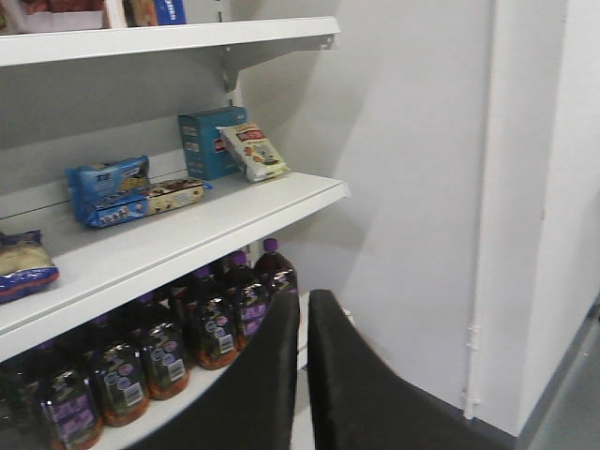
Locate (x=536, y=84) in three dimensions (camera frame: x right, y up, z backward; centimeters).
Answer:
(42.2, 22.5, -83.3)

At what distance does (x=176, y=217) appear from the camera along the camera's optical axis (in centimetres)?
83.9

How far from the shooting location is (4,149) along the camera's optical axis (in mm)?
817

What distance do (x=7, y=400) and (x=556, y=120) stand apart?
0.989 m

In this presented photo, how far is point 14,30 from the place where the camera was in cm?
54.2

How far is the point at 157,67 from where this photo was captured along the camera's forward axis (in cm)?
99.8

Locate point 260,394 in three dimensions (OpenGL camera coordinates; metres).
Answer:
(-0.006, -0.029, -0.072)

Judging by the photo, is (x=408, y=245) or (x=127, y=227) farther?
(x=408, y=245)

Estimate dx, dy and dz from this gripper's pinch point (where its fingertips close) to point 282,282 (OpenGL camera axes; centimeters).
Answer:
(-3.5, -11.7, -81.8)

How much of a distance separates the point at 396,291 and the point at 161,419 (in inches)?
25.69

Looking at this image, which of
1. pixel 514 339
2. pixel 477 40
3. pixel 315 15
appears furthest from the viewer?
pixel 315 15

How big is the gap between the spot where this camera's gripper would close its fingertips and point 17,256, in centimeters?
64.1

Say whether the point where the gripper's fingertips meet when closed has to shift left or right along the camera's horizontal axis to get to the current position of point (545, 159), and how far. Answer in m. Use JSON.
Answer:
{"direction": "right", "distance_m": 0.455}

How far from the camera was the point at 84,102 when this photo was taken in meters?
0.902

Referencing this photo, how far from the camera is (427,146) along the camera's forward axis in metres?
1.014

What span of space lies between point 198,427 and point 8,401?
74.5 cm

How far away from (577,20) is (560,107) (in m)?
0.155

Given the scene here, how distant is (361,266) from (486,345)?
0.359m

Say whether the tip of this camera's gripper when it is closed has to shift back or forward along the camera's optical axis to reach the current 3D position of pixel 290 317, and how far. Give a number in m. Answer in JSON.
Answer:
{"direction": "back", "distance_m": 0.021}

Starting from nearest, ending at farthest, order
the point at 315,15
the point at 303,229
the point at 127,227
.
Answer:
the point at 127,227 < the point at 315,15 < the point at 303,229

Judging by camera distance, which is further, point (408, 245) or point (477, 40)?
point (408, 245)

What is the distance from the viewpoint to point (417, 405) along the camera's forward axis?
2.79 inches

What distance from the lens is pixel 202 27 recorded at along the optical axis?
65.6 cm

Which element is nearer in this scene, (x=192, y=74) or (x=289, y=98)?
(x=192, y=74)

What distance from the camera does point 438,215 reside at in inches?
41.18

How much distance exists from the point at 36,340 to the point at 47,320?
2.6 cm

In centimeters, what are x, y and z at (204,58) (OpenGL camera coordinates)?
(-22.2, 35.4, -108.3)
